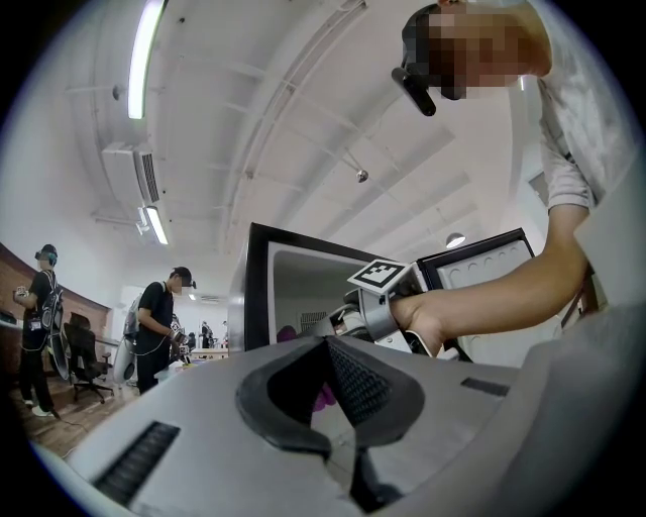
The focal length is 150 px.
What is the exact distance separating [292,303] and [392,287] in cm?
27.9

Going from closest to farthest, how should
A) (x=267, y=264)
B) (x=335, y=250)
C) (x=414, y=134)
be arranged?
(x=267, y=264)
(x=335, y=250)
(x=414, y=134)

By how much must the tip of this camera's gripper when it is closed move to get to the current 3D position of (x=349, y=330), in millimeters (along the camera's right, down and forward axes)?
(20, 26, 46)

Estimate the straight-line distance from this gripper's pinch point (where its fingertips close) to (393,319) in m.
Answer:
0.07

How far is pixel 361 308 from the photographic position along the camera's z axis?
159 millimetres

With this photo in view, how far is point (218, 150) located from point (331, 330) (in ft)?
9.63

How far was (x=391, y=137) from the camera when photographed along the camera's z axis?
2126 millimetres

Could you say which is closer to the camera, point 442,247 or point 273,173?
point 273,173

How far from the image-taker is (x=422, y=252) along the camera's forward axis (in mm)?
4833

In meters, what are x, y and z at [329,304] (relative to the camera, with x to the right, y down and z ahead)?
(0.016, 0.139, 0.441)

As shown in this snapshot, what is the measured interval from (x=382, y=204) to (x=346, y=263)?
3793mm

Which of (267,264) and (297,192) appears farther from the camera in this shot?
(297,192)

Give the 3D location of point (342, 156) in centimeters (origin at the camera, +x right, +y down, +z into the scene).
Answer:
(32.5, -178.2, 236.4)

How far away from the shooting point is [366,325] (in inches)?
5.75

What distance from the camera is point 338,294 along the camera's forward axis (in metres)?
0.46

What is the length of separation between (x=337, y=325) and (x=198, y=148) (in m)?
3.04

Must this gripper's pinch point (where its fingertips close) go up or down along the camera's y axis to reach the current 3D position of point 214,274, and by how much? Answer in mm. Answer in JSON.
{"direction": "down", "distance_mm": 485}

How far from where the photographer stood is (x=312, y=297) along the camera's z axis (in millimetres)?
418

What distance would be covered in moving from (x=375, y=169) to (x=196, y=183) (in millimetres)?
3458

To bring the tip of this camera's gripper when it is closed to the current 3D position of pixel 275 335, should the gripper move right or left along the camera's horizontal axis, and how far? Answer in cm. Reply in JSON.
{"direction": "left", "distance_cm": 5.4}

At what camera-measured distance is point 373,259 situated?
297mm

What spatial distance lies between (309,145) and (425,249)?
485.0cm

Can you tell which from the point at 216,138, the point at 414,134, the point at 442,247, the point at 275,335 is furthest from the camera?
the point at 442,247

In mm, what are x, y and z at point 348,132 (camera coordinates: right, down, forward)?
(398, -2025, 2041)

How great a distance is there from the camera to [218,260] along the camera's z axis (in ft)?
14.17

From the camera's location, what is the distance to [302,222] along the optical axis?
3.91 m

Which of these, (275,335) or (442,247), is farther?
(442,247)
